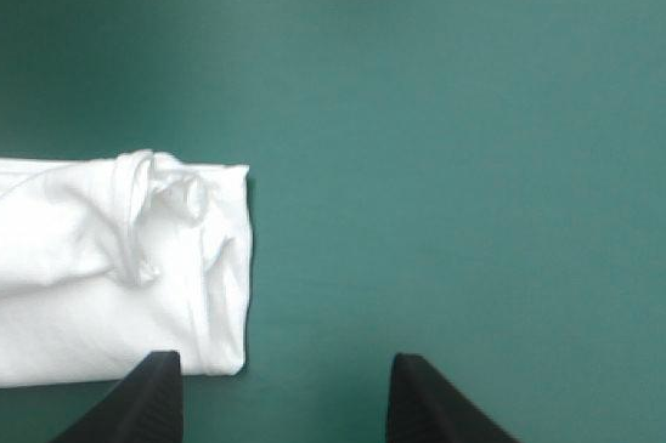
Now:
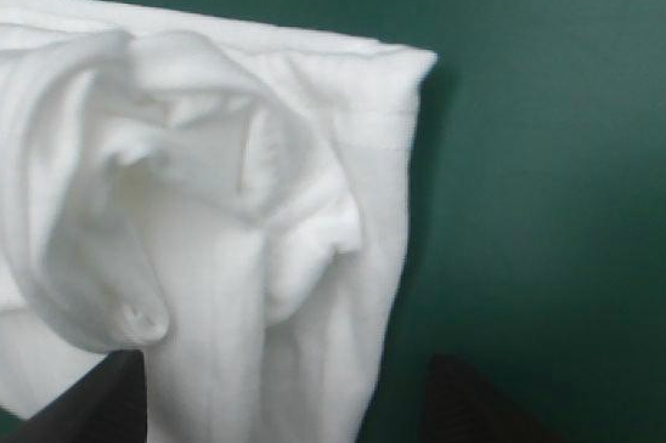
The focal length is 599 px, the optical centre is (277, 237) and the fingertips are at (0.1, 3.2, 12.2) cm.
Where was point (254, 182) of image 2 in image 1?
[193, 209]
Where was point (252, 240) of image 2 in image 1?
[195, 232]
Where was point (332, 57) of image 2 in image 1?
[208, 171]
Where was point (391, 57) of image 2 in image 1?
[231, 168]
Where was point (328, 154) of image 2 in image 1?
[214, 205]
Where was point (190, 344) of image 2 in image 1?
[172, 280]
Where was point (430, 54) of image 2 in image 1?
[246, 165]
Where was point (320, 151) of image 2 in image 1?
[211, 203]
